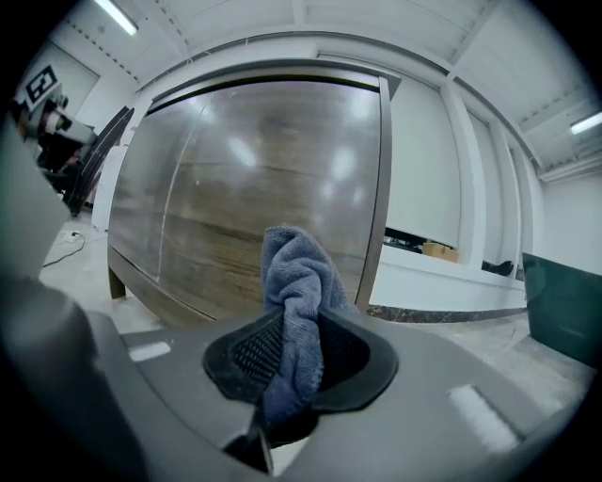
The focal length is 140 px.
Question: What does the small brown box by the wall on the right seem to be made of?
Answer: Cardboard

Question: Which is further off, point column 304, row 274 or point column 332, row 140? Format: JSON
Answer: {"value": "point column 332, row 140"}

Question: How far into the scene is point column 255, row 139, counting from the camera (inches)? Format: JSON
Answer: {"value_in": 8}

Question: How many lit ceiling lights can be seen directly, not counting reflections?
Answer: Two

Question: what is distance of the bunched cloth at column 296, row 278 to the camera
Report lengths in inches. Format: JSON
Answer: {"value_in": 4}

Question: The spot at column 245, row 188 is how far from the camera (inches)? Format: JSON
Answer: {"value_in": 8}

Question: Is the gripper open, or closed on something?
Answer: Closed on something

